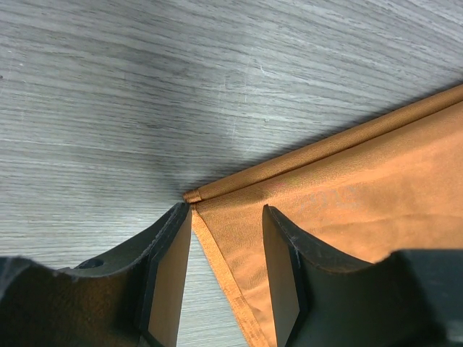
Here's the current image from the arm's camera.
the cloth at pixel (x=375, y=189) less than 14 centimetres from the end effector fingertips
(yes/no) Yes.
